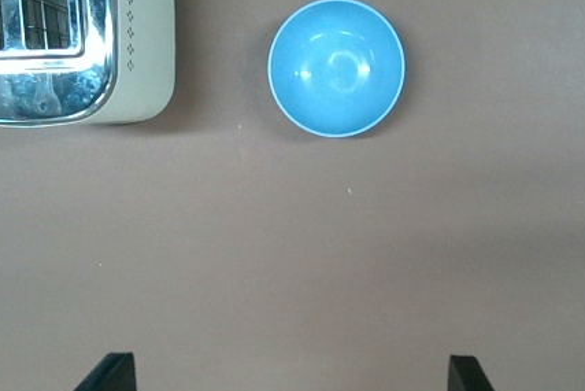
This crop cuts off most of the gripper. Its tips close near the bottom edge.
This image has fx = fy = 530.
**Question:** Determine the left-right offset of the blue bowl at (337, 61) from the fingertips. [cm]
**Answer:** right by 2.3 centimetres

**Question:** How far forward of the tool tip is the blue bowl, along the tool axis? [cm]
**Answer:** 41.1 centimetres

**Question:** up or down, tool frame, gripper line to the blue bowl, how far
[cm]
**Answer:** up by 15.9 centimetres

